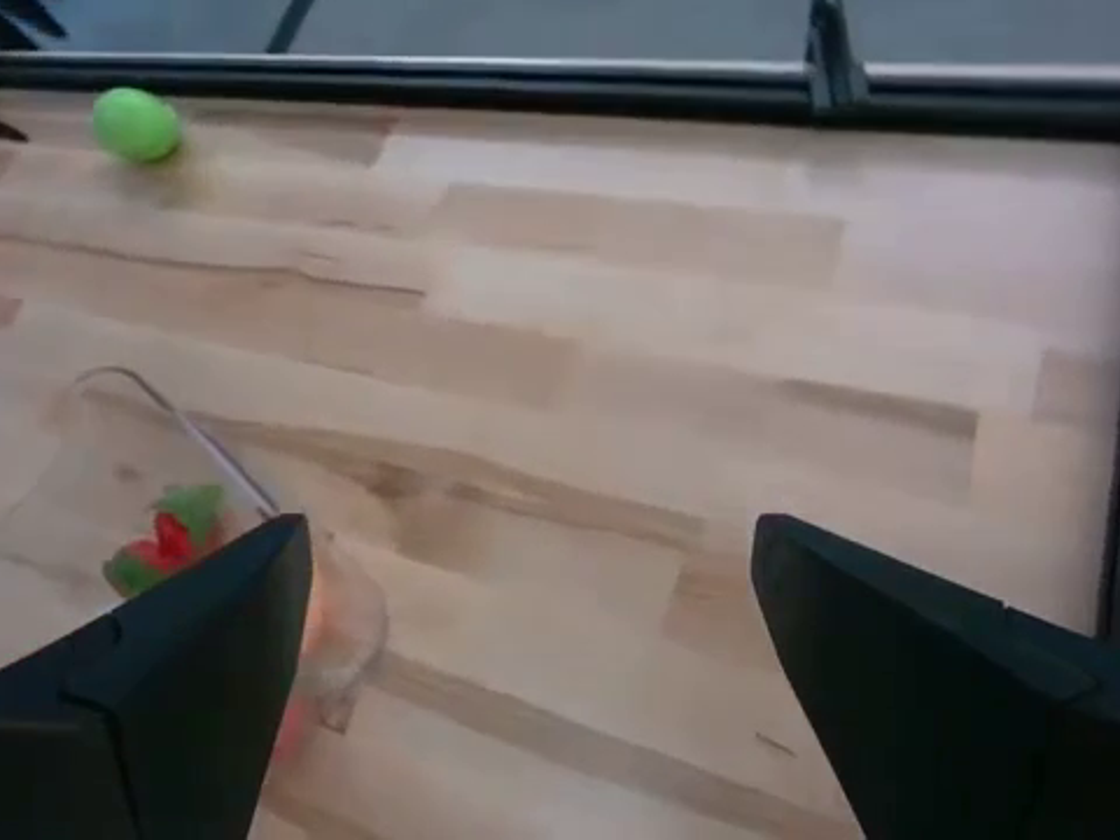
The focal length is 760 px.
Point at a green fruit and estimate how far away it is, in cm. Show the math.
Pixel: (136, 120)
Edge pixels: (121, 154), (151, 93)
Apparent size = sqrt((151 - 121)**2 + (154 - 93)**2) = 68 px
Real size ~ 4.6 cm
Distance from the camera = focal length * real size / apparent size = 760 * 4.6 / 68 = 51.4 cm
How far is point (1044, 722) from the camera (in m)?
0.060
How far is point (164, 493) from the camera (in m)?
0.441
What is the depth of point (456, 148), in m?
0.467
